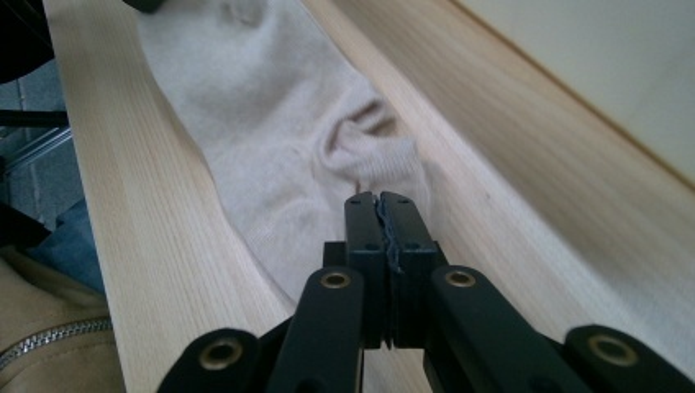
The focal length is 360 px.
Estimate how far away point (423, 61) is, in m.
0.17
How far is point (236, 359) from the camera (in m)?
0.05
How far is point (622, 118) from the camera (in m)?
0.12
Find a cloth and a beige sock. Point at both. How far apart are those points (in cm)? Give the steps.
Cloth: pixel (72, 364), depth ≈ 17.5 cm
Beige sock: pixel (287, 120), depth ≈ 16.7 cm
Gap across the image ≈ 16.1 cm
Depth gap = 17.5 - 16.7 = 0.8 cm
Total distance = √(gap across the image² + depth gap²) = √(16.1² + 0.8²) = 16.1 cm
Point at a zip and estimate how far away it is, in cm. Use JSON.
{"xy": [81, 328], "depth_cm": 18.8}
